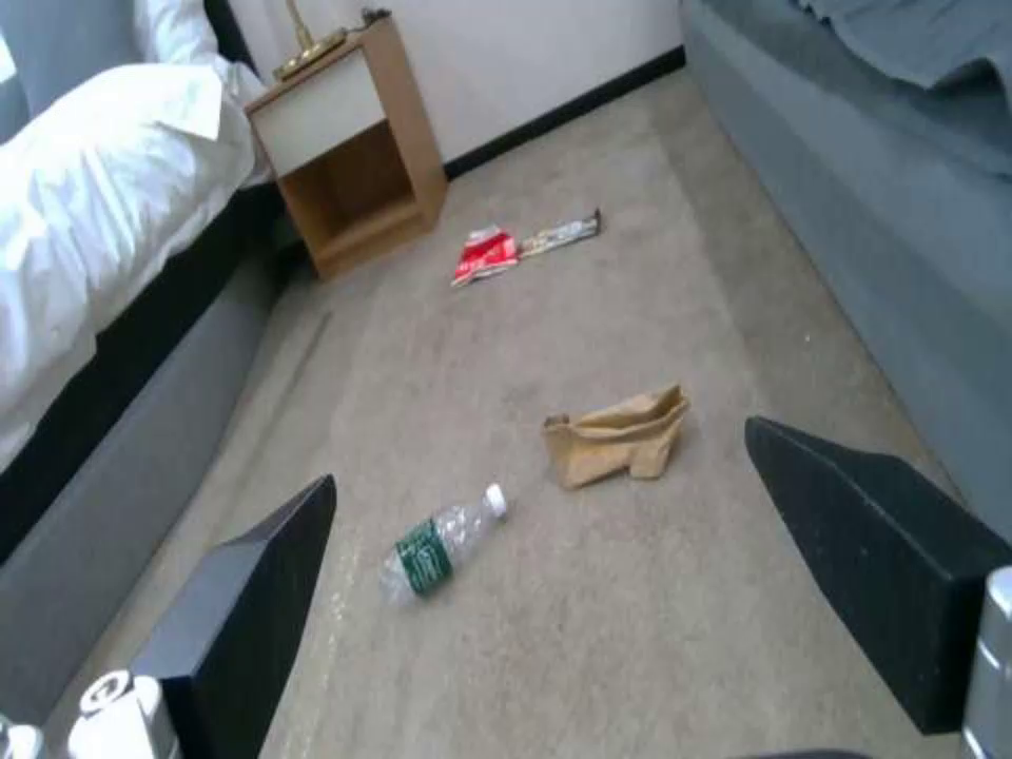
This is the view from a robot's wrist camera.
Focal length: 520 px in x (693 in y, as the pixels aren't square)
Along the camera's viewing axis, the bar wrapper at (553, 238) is 116 centimeters out.
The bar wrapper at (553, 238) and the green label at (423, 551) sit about 69 centimeters from each other.
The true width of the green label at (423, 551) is 5 centimeters.
